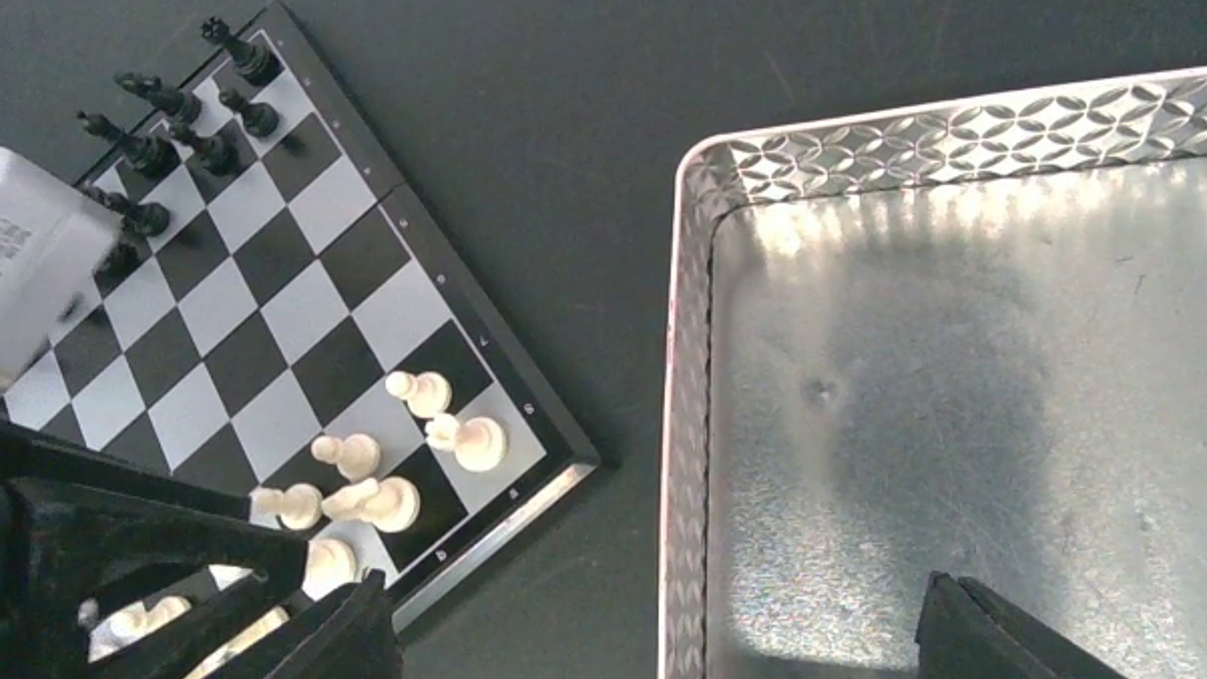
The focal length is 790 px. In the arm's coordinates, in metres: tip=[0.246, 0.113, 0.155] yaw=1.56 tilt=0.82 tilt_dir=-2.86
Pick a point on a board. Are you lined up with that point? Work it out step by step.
Board: pixel (302, 278)
Where the gripper would land if it went straight down: (803, 616)
Error right in the picture ≈ -0.183 m
Error up in the picture ≈ 0.125 m
Picture right, in the arm's axes = (cos(yaw), sin(yaw)) = (cos(1.56), sin(1.56)) = (0.011, 1.000)
Picture up, in the arm's axes = (-sin(yaw), cos(yaw)) = (-1.000, 0.011)
Move = error right · picture right + error up · picture up = -0.183 · (0.011, 1.000) + 0.125 · (-1.000, 0.011) = (-0.127, -0.182) m
Target = tip + move = (0.246, 0.113) + (-0.127, -0.182) = (0.119, -0.069) m
Length of the move = √((-0.127)² + (-0.182)²) = 0.222 m
Lined up (within 0.02 m)? 0.222 ≥ 0.02, so no
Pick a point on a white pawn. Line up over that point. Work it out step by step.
White pawn: pixel (354, 453)
Where the gripper would land if it went straight down: (803, 616)
Error right in the picture ≈ -0.145 m
Error up in the picture ≈ 0.052 m
Picture right, in the arm's axes = (cos(yaw), sin(yaw)) = (cos(1.56), sin(1.56)) = (0.011, 1.000)
Picture up, in the arm's axes = (-sin(yaw), cos(yaw)) = (-1.000, 0.011)
Move = error right · picture right + error up · picture up = -0.145 · (0.011, 1.000) + 0.052 · (-1.000, 0.011) = (-0.054, -0.144) m
Target = tip + move = (0.246, 0.113) + (-0.054, -0.144) = (0.192, -0.031) m
Length of the move = √((-0.054)² + (-0.144)²) = 0.154 m
Lined up already (within 0.02 m)? 0.154 ≥ 0.02, so no
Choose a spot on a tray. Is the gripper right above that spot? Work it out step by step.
Tray: pixel (979, 328)
Where the gripper would land if it went straight down: (803, 616)
Error right in the picture ≈ 0.057 m
Error up in the picture ≈ 0.082 m
Picture right, in the arm's axes = (cos(yaw), sin(yaw)) = (cos(1.56), sin(1.56)) = (0.011, 1.000)
Picture up, in the arm's axes = (-sin(yaw), cos(yaw)) = (-1.000, 0.011)
Move = error right · picture right + error up · picture up = 0.057 · (0.011, 1.000) + 0.082 · (-1.000, 0.011) = (-0.081, 0.058) m
Target = tip + move = (0.246, 0.113) + (-0.081, 0.058) = (0.165, 0.171) m
Length of the move = √((-0.081)² + 0.058²) = 0.100 m
Lined up (within 0.02 m)? 0.100 ≥ 0.02, so no
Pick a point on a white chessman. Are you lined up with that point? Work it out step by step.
White chessman: pixel (478, 442)
Where the gripper would land if it went straight down: (803, 616)
Error right in the picture ≈ -0.099 m
Error up in the picture ≈ 0.054 m
Picture right, in the arm's axes = (cos(yaw), sin(yaw)) = (cos(1.56), sin(1.56)) = (0.011, 1.000)
Picture up, in the arm's axes = (-sin(yaw), cos(yaw)) = (-1.000, 0.011)
Move = error right · picture right + error up · picture up = -0.099 · (0.011, 1.000) + 0.054 · (-1.000, 0.011) = (-0.055, -0.098) m
Target = tip + move = (0.246, 0.113) + (-0.055, -0.098) = (0.191, 0.015) m
Length of the move = √((-0.055)² + (-0.098)²) = 0.112 m
Lined up (within 0.02 m)? 0.112 ≥ 0.02, so no
